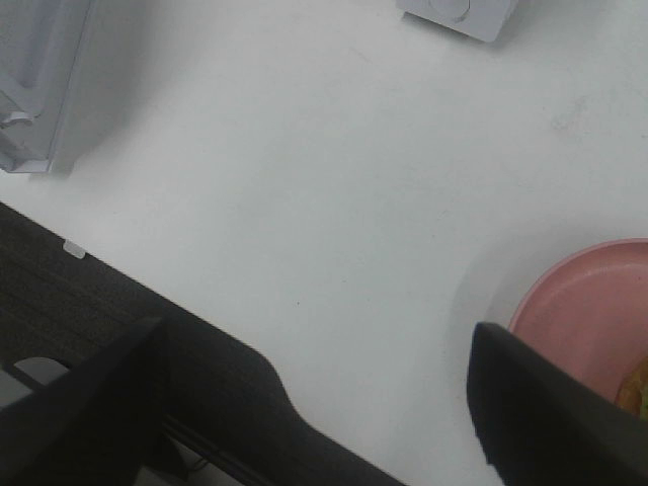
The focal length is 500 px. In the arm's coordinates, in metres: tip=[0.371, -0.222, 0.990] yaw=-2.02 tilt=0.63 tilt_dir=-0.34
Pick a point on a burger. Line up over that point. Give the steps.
Burger: at (638, 390)
Spot straight below the gripper: (344, 358)
Offset right in the picture ~ 0.181 m
Offset up in the picture ~ -0.019 m
Picture right, in the arm's axes = (cos(yaw), sin(yaw)) = (cos(-2.02), sin(-2.02)) = (-0.434, -0.901)
Picture up, in the arm's axes = (-sin(yaw), cos(yaw)) = (0.901, -0.434)
Move = offset right * picture right + offset up * picture up = 0.181 * (-0.434, -0.901) + (-0.019) * (0.901, -0.434) = (-0.096, -0.155) m
Target = tip + move = (0.371, -0.222) + (-0.096, -0.155) = (0.275, -0.377) m
Length of the move = sqrt((-0.096)**2 + (-0.155)**2) = 0.182 m
Lined up before the move (within 0.02 m)? 0.182 >= 0.02, so no
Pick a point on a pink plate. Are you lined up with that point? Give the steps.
Pink plate: at (587, 315)
Spot straight below the gripper: (344, 358)
Offset right in the picture ~ 0.170 m
Offset up in the picture ~ 0.030 m
Picture right, in the arm's axes = (cos(yaw), sin(yaw)) = (cos(-2.02), sin(-2.02)) = (-0.434, -0.901)
Picture up, in the arm's axes = (-sin(yaw), cos(yaw)) = (0.901, -0.434)
Move = offset right * picture right + offset up * picture up = 0.170 * (-0.434, -0.901) + 0.030 * (0.901, -0.434) = (-0.047, -0.166) m
Target = tip + move = (0.371, -0.222) + (-0.047, -0.166) = (0.324, -0.388) m
Length of the move = sqrt((-0.047)**2 + (-0.166)**2) = 0.173 m
Lined up (within 0.02 m)? 0.173 >= 0.02, so no
